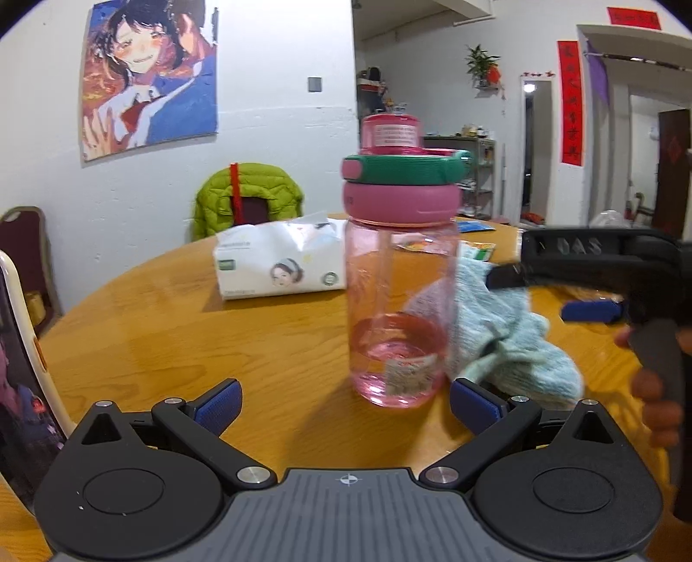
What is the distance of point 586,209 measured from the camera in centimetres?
209.8

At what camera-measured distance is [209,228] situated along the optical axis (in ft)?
4.271

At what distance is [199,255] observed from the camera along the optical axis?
55.8cm

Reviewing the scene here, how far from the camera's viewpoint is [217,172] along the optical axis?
4.235 ft

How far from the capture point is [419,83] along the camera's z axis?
2.838 m

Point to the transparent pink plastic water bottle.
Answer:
[400,303]

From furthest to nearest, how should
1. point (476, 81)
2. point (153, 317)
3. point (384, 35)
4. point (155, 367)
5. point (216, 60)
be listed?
point (384, 35) → point (476, 81) → point (216, 60) → point (153, 317) → point (155, 367)

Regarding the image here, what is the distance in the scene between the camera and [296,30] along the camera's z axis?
4.111ft

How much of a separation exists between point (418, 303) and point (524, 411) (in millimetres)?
103

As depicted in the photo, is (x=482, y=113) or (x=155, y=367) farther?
(x=482, y=113)

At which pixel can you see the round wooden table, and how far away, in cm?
(172,329), 32.2 cm

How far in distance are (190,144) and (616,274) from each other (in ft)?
5.277

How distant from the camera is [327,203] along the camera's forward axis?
5.819ft

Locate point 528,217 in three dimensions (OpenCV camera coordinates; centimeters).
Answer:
(161.4, -77.5, 252.2)

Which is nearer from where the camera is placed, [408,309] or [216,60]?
[408,309]

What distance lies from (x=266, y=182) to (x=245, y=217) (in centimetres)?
18.9

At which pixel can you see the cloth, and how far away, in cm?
(497, 329), 19.6 cm

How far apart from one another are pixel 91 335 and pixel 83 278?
1.288 metres

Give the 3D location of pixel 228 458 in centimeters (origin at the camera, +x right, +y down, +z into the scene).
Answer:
(-2.8, 3.6, 6.5)

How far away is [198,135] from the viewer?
124.3 cm
